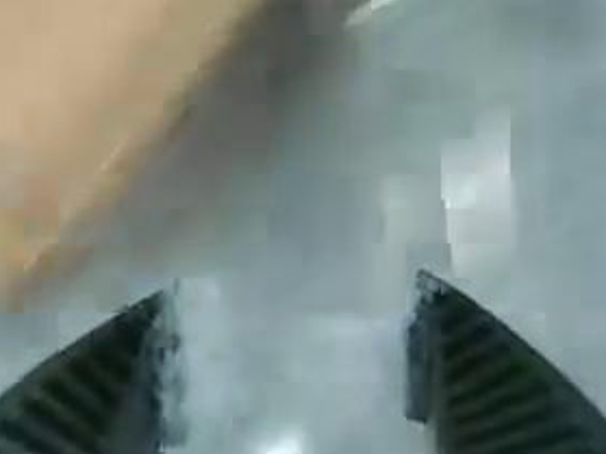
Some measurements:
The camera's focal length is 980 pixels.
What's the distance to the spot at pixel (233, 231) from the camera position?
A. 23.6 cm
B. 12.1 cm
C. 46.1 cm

A. 23.6 cm

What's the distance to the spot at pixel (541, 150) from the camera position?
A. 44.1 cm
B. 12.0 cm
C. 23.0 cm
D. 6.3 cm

C. 23.0 cm

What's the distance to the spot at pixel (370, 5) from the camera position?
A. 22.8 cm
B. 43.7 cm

A. 22.8 cm

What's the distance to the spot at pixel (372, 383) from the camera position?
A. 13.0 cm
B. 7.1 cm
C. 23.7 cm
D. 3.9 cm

C. 23.7 cm

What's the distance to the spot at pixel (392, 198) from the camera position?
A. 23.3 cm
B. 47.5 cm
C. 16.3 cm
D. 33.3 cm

A. 23.3 cm

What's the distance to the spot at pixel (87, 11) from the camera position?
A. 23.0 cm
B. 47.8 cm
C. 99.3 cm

A. 23.0 cm

